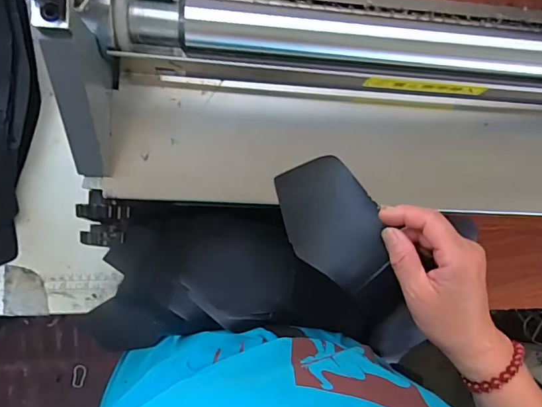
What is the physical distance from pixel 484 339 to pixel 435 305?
45mm

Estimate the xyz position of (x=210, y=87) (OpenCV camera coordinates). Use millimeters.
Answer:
(-48, -93, 380)

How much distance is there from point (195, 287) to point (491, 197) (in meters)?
0.342

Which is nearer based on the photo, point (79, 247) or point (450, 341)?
point (450, 341)

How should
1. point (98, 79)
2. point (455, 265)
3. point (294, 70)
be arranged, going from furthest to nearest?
1. point (294, 70)
2. point (98, 79)
3. point (455, 265)

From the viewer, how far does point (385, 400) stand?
0.265 meters

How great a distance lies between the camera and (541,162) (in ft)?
1.469

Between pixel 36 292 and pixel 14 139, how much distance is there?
178mm

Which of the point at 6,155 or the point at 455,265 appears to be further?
the point at 6,155

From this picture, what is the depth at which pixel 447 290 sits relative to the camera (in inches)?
12.65

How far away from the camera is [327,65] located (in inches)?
14.92

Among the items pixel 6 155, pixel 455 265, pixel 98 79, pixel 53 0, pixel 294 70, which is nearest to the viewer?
pixel 53 0

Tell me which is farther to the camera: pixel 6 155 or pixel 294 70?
pixel 6 155

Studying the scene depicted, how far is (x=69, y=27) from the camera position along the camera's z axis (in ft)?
0.939

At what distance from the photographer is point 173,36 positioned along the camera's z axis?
349mm

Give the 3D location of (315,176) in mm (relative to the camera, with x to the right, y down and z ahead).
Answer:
(38, -22, 377)

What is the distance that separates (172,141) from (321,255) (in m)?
0.153

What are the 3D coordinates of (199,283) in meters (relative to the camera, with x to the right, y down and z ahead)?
(-0.072, 0.084, 0.466)

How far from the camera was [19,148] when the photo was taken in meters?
0.537

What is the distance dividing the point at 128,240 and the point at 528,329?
48.68 inches

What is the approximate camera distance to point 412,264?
0.335m

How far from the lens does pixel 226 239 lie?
1.517 feet

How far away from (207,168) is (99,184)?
87 millimetres
